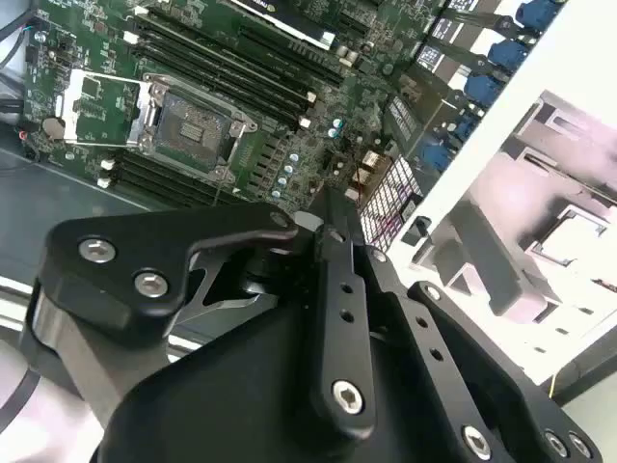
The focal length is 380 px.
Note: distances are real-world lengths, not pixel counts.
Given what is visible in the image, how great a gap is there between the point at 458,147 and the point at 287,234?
129 mm

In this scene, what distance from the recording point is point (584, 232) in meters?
0.379

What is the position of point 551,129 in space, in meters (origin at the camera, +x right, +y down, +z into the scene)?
(0.221, -0.089, 0.341)

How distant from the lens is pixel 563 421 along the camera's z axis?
87 mm

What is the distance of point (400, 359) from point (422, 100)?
20.4cm

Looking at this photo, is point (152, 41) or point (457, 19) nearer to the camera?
point (457, 19)

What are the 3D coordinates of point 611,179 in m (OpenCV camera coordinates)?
(0.294, -0.047, 0.364)

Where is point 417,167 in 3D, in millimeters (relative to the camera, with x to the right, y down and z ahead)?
(69, -38, 237)

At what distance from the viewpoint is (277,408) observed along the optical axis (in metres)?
0.066

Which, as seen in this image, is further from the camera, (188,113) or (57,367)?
(188,113)

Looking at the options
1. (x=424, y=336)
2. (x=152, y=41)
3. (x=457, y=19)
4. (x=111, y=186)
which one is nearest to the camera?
(x=424, y=336)

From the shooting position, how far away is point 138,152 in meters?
0.358

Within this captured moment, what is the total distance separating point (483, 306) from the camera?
46.2cm

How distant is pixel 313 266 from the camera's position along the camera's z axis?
0.108 meters

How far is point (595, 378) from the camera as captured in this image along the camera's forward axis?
1719 mm

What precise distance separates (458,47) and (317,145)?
145mm

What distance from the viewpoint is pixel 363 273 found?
0.399ft

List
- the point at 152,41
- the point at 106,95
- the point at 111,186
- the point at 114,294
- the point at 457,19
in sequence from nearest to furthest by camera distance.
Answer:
the point at 114,294, the point at 457,19, the point at 152,41, the point at 106,95, the point at 111,186

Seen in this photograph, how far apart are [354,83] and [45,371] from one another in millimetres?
300

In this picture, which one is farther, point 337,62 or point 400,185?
point 337,62

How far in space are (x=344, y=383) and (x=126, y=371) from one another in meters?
0.038

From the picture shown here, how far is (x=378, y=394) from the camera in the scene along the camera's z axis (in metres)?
0.078

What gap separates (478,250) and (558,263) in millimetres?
133
